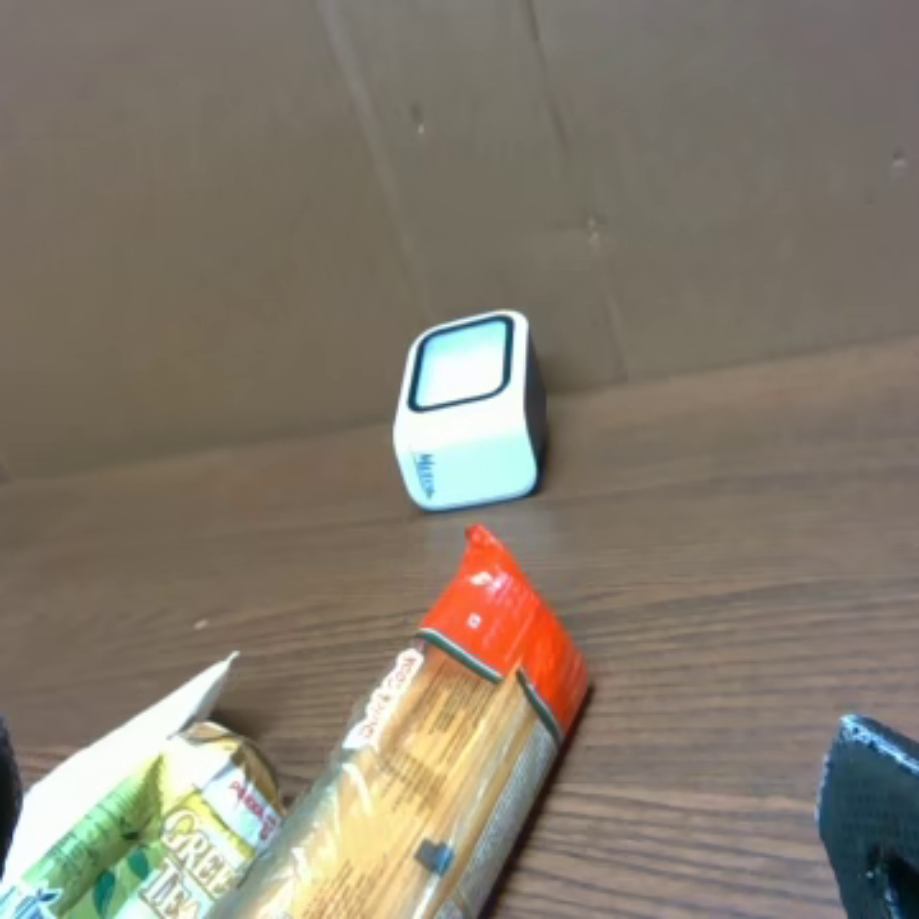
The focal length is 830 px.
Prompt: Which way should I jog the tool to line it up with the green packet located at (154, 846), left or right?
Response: Left

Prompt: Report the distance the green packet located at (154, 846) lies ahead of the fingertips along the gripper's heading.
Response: About 15.0 centimetres

